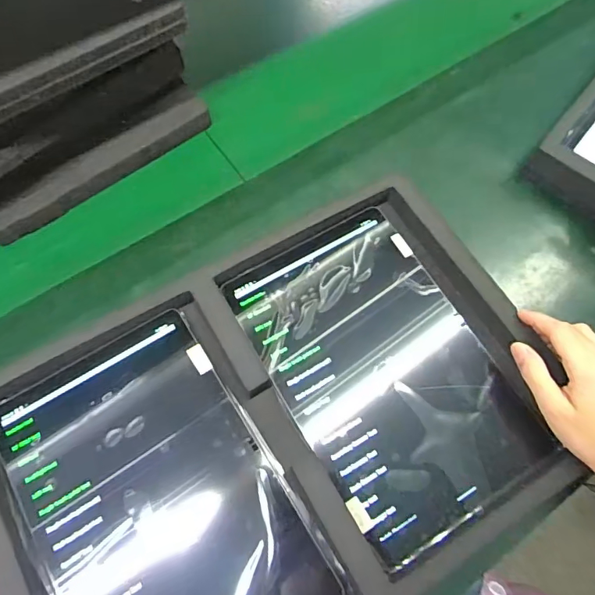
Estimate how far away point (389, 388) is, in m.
0.40
